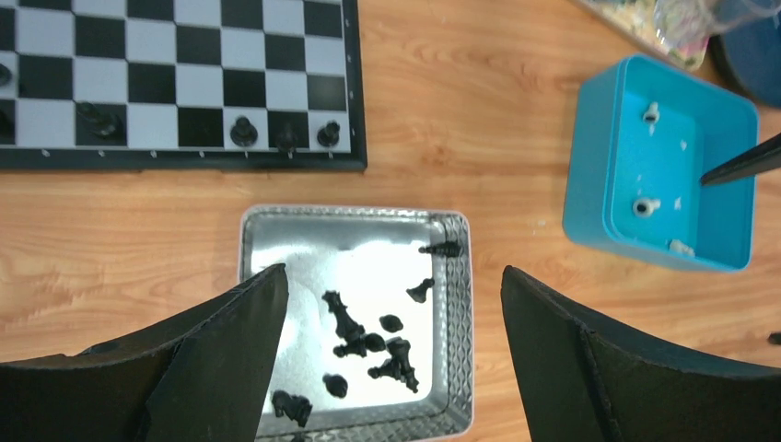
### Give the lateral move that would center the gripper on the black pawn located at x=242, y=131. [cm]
left 11.5 cm

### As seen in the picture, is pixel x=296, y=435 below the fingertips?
yes

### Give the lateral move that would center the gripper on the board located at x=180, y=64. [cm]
left 16.0 cm

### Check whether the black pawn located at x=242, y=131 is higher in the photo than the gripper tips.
yes

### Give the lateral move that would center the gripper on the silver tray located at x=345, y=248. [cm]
left 4.2 cm

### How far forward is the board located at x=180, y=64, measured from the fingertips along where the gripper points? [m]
around 0.194 m

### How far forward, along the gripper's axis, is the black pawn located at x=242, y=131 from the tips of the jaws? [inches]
around 6.3 in

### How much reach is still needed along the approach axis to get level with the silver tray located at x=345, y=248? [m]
around 0.113 m

